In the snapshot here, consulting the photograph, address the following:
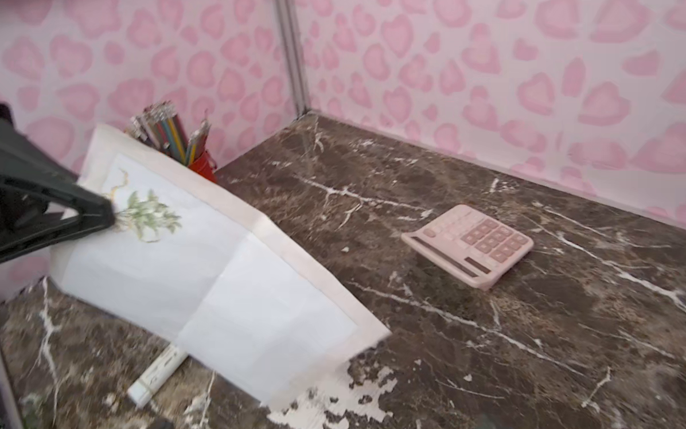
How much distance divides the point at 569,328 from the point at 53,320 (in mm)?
678

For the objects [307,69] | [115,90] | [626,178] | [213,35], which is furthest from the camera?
[307,69]

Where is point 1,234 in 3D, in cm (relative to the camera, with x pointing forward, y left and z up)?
(19.2, 17.8, -0.9)

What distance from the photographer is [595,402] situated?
0.397 meters

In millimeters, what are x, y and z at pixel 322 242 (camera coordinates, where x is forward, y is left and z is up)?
(599, 33, -38)

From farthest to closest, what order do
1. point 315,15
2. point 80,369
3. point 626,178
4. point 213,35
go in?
1. point 315,15
2. point 213,35
3. point 626,178
4. point 80,369

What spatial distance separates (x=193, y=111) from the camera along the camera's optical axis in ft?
2.611

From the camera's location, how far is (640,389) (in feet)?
1.317

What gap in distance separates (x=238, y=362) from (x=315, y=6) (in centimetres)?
76.5

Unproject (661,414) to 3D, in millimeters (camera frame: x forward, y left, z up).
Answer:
(385, -291, -170)

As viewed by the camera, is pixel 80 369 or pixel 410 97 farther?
pixel 410 97

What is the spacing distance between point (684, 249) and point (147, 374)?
672 mm

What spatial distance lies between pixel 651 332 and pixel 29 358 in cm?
75.0

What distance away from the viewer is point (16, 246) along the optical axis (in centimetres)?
19.0

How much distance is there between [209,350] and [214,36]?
70.7 centimetres

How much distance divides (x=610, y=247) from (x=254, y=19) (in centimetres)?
76.7

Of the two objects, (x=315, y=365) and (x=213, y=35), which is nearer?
(x=315, y=365)

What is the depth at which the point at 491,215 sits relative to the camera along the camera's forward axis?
0.598 metres

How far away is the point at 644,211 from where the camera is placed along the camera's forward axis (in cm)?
57.6

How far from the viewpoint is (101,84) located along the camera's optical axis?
2.134 ft

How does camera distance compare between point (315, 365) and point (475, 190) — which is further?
point (475, 190)

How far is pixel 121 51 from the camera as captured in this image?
655mm

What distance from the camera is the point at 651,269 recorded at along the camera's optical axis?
499mm
